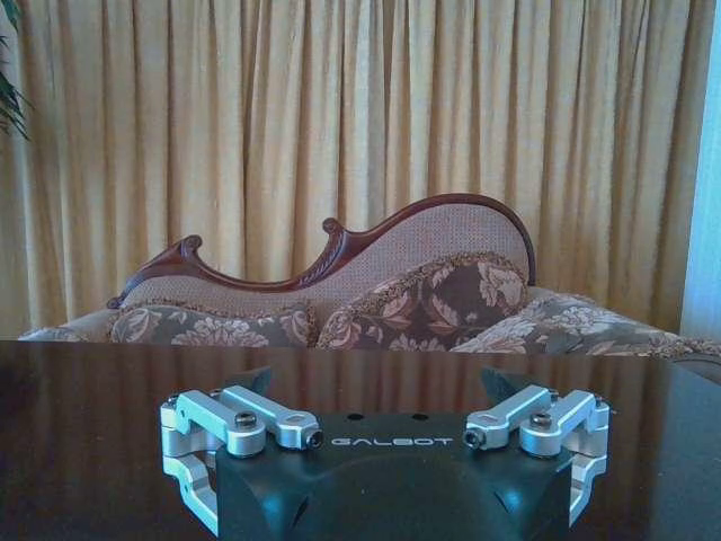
[request] dist the sofa near [361, 293] to the surface at [549, 335]? [m]
[reply] 0.73
[request] What's farther from the viewpoint: the surface at [648, 266] or the sofa near [361, 293]?
[reply] surface at [648, 266]
[request] The surface at [549, 335]: less than 0.6 metres from camera?
[reply] no
[request] what is distance of the surface at [55, 254] to the camera
[m]
[reply] 2.29
[request] Report the depth value at the surface at [419, 157]. [m]
[reply] 2.24
[request] Estimate how far from the lens the surface at [274, 30] is. [m]
[reply] 2.17
[request] At what distance from the camera does the surface at [179, 106] appear? [m]
[reply] 2.21
